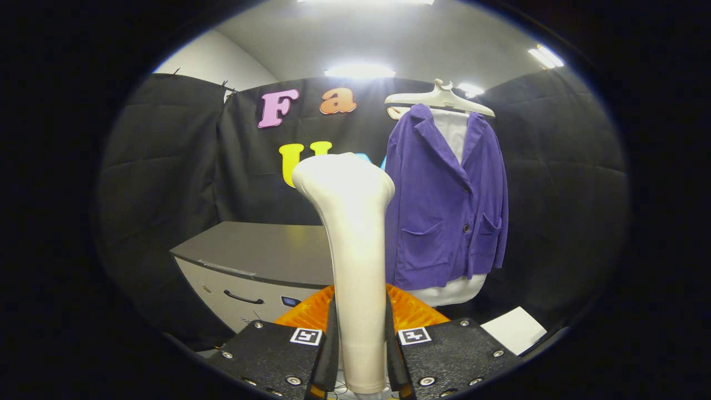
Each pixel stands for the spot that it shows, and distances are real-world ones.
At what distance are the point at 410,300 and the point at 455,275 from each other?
0.463m

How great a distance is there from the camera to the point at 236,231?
480 mm

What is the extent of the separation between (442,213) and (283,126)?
1.007 meters

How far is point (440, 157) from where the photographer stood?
16.55 inches

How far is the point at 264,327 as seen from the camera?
62mm

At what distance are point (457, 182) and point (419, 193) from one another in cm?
11.9

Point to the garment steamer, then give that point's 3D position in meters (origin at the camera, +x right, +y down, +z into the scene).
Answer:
(353, 233), at (-0.005, 0.020, 0.119)

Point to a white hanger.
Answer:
(439, 99)

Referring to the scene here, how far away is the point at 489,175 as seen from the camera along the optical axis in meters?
0.428

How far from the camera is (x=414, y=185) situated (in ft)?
1.481

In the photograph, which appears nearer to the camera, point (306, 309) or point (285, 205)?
point (306, 309)

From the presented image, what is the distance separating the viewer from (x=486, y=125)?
0.400 m

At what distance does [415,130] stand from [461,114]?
19.0 centimetres

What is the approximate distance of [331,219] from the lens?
12.5 centimetres

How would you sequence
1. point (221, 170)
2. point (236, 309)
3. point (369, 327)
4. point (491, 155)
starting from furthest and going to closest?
1. point (221, 170)
2. point (491, 155)
3. point (236, 309)
4. point (369, 327)

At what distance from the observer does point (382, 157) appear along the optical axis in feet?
3.321

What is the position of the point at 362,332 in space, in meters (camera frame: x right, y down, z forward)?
(0.002, 0.090, 0.088)

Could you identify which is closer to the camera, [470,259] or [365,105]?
[470,259]

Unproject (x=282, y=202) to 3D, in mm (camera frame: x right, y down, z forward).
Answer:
(-441, -30, 974)
